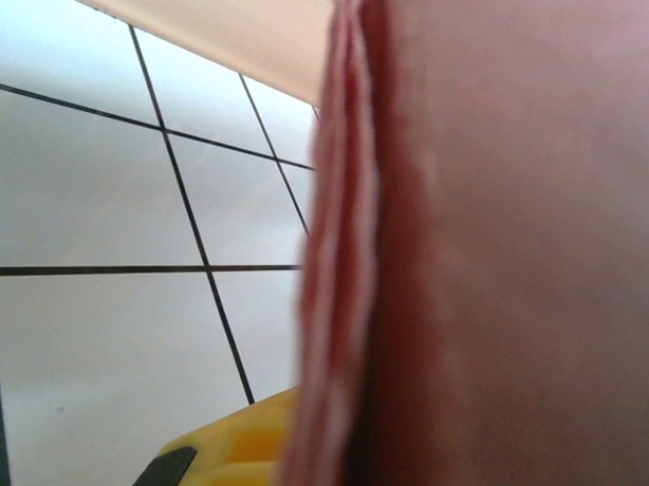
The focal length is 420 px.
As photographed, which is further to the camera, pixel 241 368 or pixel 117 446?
pixel 241 368

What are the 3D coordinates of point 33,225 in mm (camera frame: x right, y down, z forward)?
(-123, -7, 176)

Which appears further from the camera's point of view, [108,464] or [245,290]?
[245,290]

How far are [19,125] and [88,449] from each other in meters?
0.150

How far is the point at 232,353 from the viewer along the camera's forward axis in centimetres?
21.2

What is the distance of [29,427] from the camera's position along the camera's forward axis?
139 millimetres

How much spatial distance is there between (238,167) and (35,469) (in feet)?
0.695

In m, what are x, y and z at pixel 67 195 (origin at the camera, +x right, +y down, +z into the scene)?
(-0.120, -0.022, 0.194)

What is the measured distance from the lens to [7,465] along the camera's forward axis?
0.130m

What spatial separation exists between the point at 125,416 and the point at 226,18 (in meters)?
0.329

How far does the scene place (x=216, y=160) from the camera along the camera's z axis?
287mm

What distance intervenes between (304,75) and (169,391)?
0.369 meters

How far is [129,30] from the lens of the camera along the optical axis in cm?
29.5

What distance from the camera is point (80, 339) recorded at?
16.5 cm

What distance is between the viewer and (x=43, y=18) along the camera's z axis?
244 millimetres

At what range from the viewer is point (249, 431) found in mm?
70

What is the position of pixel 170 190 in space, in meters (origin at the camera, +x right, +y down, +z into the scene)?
(-0.089, -0.030, 0.242)

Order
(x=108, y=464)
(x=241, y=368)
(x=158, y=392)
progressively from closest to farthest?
(x=108, y=464) → (x=158, y=392) → (x=241, y=368)

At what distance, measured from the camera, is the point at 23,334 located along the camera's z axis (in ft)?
0.499

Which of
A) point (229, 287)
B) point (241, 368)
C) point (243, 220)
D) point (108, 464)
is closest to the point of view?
point (108, 464)

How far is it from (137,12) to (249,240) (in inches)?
8.02

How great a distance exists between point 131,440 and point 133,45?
25.6 centimetres

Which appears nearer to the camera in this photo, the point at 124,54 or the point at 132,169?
the point at 132,169
